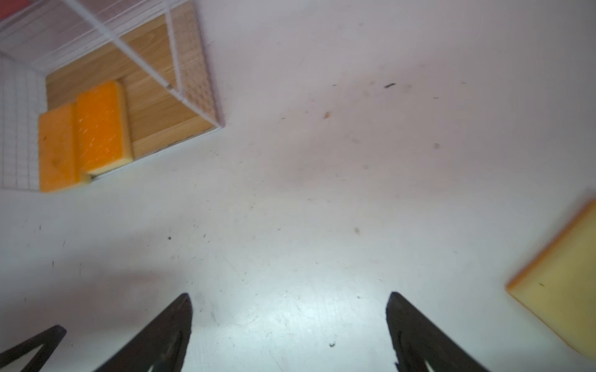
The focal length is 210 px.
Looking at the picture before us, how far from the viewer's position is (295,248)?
255 mm

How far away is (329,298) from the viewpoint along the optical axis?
0.241m

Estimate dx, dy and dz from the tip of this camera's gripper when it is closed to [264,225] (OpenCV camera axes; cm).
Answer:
(-2.7, -0.2, 17.1)

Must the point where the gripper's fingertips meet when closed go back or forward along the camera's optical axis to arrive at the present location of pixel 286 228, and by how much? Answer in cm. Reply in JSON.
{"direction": "forward", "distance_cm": 16.5}

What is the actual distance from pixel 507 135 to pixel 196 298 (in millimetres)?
402

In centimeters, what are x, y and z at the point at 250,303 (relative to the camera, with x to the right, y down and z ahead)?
(-4.5, 13.8, 26.0)

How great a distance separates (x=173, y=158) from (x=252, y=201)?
0.137 m

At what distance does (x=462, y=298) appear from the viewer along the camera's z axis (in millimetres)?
213

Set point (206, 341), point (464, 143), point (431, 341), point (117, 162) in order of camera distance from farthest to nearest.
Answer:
point (117, 162)
point (206, 341)
point (464, 143)
point (431, 341)

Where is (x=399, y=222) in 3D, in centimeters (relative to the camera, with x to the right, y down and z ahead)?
(12.6, 3.9, 23.2)

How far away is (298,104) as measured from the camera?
0.273 metres

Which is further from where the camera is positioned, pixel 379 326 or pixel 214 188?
pixel 214 188

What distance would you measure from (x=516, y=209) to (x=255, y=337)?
1.024 feet

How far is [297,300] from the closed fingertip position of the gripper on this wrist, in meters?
0.173

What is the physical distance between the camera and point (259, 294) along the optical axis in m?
0.258

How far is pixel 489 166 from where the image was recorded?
21.8 cm

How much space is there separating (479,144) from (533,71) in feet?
0.297

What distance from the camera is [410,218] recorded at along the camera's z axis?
0.754ft

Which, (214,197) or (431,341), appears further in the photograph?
(214,197)

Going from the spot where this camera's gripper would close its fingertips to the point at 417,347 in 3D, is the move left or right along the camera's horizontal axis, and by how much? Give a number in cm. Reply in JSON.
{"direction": "right", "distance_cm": 4.8}

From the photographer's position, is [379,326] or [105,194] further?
[105,194]

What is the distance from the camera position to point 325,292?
9.54 inches

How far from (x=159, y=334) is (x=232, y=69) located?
30.7 centimetres

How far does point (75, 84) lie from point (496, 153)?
0.600 meters

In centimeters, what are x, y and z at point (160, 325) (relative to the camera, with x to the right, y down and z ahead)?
(-4.5, 4.7, 7.4)

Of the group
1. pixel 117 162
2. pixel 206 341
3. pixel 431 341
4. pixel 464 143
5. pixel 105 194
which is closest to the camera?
pixel 431 341

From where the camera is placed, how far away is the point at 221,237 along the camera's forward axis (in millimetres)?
276
